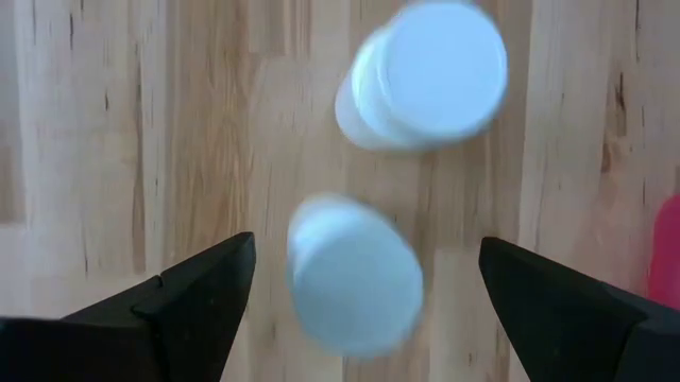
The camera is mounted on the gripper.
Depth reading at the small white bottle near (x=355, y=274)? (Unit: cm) about 9.0 cm
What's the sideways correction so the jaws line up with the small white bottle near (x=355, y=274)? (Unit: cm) 0.7 cm left
